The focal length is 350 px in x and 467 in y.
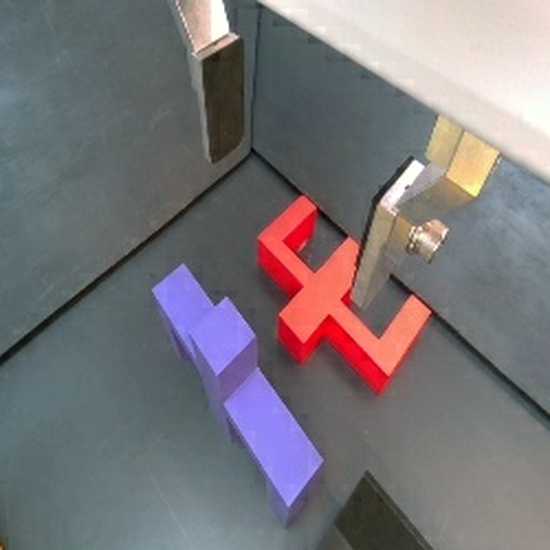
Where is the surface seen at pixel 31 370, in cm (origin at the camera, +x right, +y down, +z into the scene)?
(-22.0, 6.5, 30.3)

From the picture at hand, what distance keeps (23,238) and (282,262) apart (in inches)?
9.35

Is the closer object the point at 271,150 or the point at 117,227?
the point at 117,227

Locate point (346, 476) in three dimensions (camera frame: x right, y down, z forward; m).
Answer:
(0.056, 0.119, 0.270)

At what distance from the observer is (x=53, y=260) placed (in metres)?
0.318

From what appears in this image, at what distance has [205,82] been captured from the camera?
0.411 ft

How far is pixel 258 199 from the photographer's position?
0.408 m

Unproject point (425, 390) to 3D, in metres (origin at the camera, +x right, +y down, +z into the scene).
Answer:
(0.132, 0.076, 0.304)

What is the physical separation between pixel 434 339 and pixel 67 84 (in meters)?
0.393

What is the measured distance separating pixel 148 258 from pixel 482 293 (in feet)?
1.080

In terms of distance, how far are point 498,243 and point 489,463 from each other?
13.9 cm

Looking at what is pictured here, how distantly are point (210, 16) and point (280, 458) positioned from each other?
180 millimetres

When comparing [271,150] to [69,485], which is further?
[271,150]

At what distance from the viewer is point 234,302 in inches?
13.46

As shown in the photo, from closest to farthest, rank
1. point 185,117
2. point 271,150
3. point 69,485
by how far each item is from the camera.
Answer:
1. point 69,485
2. point 185,117
3. point 271,150

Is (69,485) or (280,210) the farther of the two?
(280,210)

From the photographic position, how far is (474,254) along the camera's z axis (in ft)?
1.043

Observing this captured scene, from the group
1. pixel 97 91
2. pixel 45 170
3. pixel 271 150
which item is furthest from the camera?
pixel 271 150

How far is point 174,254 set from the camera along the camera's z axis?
368mm

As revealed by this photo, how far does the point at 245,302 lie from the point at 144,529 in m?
0.166

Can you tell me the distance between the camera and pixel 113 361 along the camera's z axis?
309mm

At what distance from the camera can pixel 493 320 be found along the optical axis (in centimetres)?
31.3

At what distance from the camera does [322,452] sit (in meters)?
0.279
